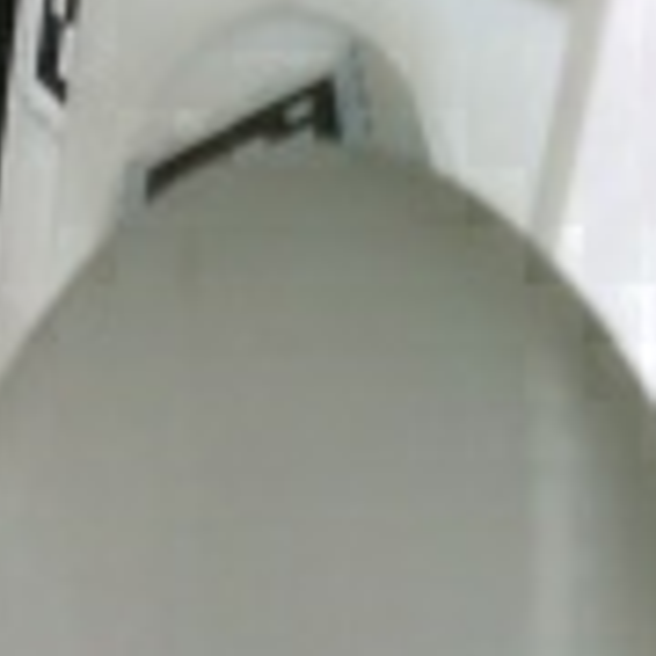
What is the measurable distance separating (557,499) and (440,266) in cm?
1.1

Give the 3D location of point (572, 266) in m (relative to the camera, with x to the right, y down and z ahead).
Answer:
(0.037, -0.005, 0.174)

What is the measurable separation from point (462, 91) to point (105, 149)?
42 millimetres

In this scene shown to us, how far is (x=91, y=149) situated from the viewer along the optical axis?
0.433 ft

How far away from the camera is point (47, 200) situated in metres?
0.19

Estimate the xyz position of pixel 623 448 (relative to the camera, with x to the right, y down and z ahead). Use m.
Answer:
(0.019, 0.004, 0.074)

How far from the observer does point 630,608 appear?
0.07 metres

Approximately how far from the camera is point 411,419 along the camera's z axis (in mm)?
68

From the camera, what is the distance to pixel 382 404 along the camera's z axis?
0.224 ft

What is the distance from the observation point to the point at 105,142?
5.19 inches

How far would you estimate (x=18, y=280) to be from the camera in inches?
7.48

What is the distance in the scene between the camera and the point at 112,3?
12.9cm

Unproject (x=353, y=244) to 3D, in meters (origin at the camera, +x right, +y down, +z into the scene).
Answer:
(0.002, -0.003, 0.072)

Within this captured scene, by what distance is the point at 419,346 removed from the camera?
0.229 ft
